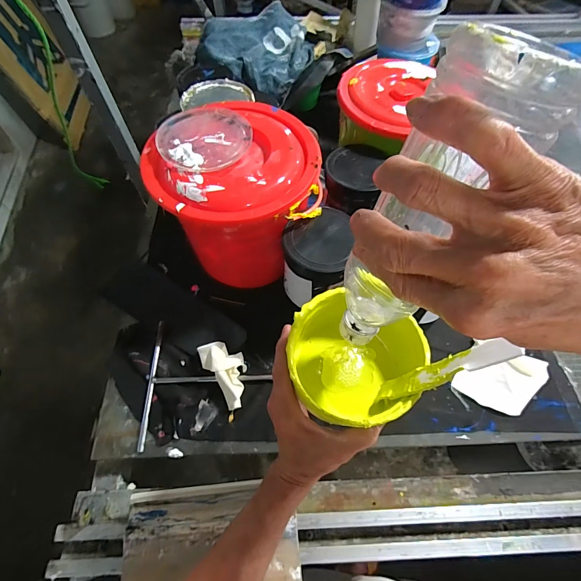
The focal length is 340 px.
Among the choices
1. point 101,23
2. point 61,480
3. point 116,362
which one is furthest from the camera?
point 101,23

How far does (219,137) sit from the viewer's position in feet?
1.462

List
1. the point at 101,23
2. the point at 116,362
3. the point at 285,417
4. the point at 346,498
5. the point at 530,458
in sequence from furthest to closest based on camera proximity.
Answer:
the point at 101,23 → the point at 530,458 → the point at 116,362 → the point at 346,498 → the point at 285,417

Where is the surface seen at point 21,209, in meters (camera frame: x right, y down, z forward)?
(-1.229, -0.369, 1.538)

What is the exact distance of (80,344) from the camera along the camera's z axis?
1414 mm

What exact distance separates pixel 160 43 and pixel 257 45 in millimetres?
1945

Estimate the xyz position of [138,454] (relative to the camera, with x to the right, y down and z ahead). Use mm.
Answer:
(-209, 226, 464)

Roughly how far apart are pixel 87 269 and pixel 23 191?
51.5 cm

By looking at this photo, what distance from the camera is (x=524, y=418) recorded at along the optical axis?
1.581ft

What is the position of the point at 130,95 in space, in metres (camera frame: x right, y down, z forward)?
(-0.930, -1.135, 1.960)

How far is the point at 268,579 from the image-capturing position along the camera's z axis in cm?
36.4

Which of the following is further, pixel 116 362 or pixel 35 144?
pixel 35 144

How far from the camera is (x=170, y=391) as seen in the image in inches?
19.47

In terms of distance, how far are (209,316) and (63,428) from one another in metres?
1.178

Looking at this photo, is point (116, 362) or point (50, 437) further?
point (50, 437)

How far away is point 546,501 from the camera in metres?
0.420

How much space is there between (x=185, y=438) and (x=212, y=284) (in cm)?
24.7

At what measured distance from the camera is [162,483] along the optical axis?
3.527ft

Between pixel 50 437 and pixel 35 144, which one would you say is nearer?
pixel 50 437

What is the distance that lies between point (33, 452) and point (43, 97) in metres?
1.507

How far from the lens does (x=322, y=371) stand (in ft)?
1.014

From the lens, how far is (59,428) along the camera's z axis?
130.6cm

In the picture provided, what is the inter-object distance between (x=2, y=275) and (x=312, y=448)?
5.387 ft
